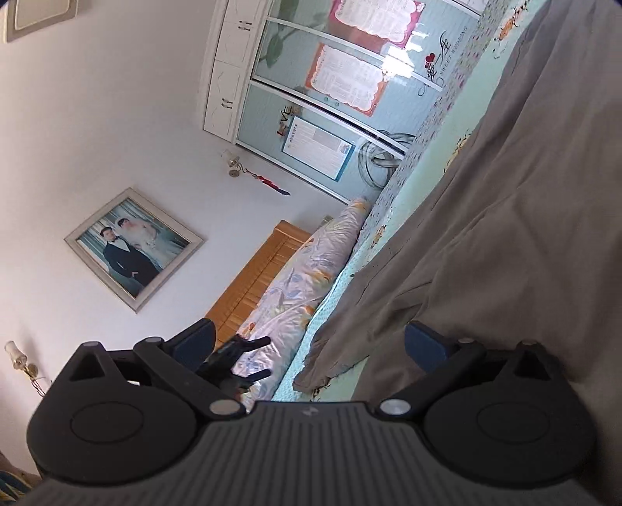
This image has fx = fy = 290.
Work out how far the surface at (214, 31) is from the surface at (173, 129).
1.08 m
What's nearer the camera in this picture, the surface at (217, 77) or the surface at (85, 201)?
the surface at (85, 201)
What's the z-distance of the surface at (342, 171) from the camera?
2.59 m
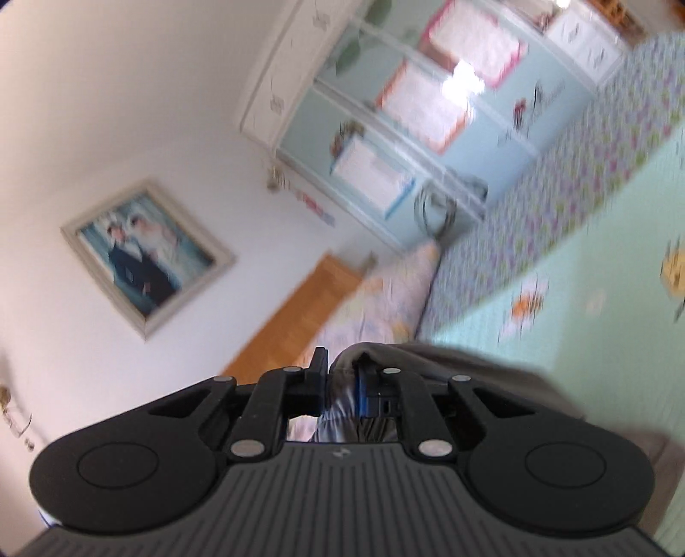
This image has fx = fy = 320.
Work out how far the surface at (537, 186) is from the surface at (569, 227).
0.46 m
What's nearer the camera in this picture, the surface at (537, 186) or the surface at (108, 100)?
the surface at (537, 186)
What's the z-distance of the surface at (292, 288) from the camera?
1.96 m
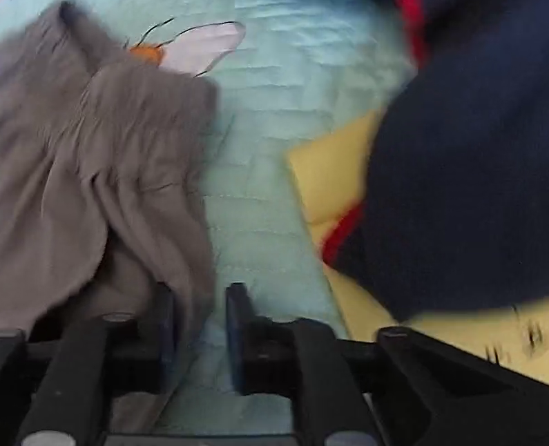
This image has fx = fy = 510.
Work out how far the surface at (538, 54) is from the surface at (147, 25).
0.25 m
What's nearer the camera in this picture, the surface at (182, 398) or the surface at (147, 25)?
the surface at (182, 398)
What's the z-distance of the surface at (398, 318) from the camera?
0.15 m
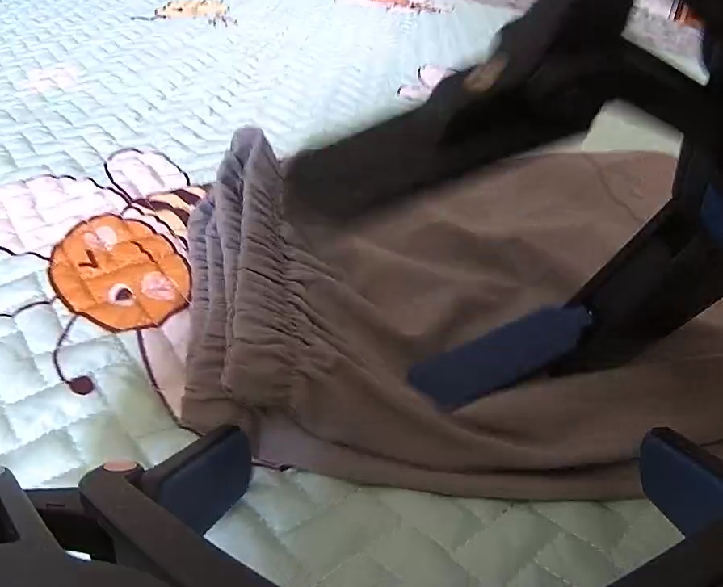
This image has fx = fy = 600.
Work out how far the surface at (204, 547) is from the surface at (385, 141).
0.07 m
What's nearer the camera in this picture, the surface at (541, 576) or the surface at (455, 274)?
the surface at (541, 576)
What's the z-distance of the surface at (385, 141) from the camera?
0.10 m
